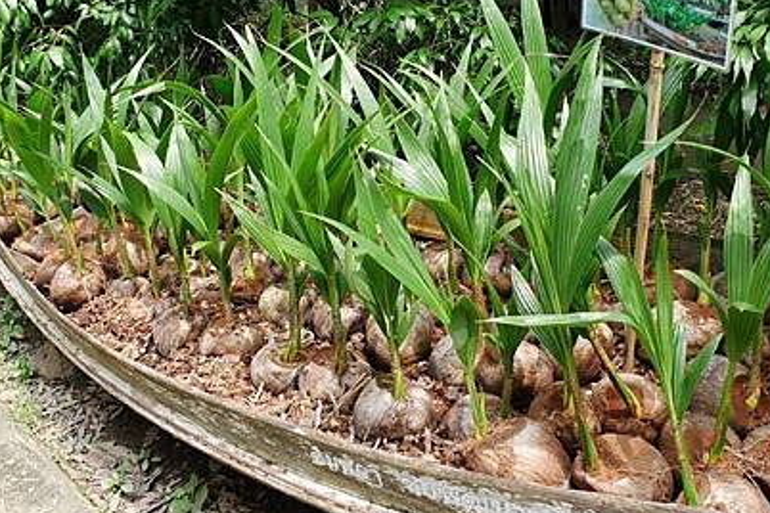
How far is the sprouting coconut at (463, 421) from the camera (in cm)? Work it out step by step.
Edges: (444, 434), (498, 396)
Actual span ≈ 10.6 cm
Apparent span = √((498 - 444)² + (434 - 396)²) = 66 px
Focal length ≈ 990 px
Distance from the camera = focal length × actual span / apparent span = 990 × 10.6 / 66 = 159.0 cm
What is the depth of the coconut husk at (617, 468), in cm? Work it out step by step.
Edges: (572, 465), (674, 483)
Actual span ≈ 14.8 cm
Apparent span = √((674 - 572)² + (483 - 465)²) = 104 px
Distance from the camera = focal length × actual span / apparent span = 990 × 14.8 / 104 = 140.9 cm
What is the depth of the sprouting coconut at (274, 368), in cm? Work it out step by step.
Edges: (274, 343), (274, 394)
Actual span ≈ 9.3 cm
Apparent span = 394 - 343 = 51 px
Distance from the camera = focal length × actual span / apparent span = 990 × 9.3 / 51 = 180.5 cm
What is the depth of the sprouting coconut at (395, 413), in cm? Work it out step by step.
Edges: (352, 409), (434, 409)
Actual span ≈ 13.3 cm
Apparent span = 434 - 352 = 82 px
Distance from the camera = focal length × actual span / apparent span = 990 × 13.3 / 82 = 160.6 cm
